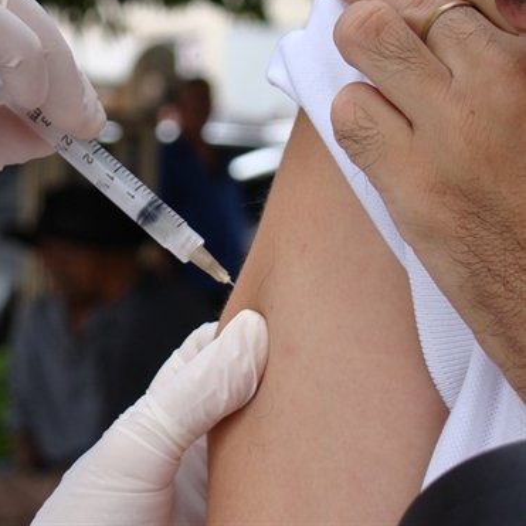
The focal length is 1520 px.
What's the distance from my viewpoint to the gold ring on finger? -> 0.530 m.
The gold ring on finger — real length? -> 0.019 m.
